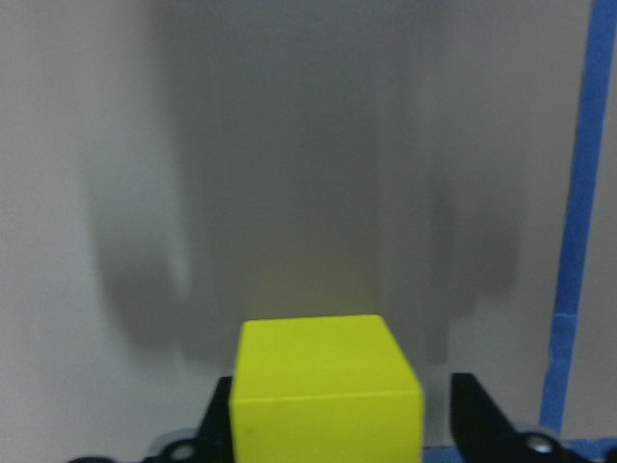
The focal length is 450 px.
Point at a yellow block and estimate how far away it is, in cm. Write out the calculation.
Position in the image: (326, 386)
Endpoints: (231, 388), (420, 388)
Size in the image = 420 - 231 = 189 px
Real size ≈ 4.9 cm
Distance = focal length · real size / size in the image = 450 · 4.9 / 189 = 11.7 cm
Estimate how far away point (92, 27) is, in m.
0.137
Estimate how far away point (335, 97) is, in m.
0.146
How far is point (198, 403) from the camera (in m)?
0.167
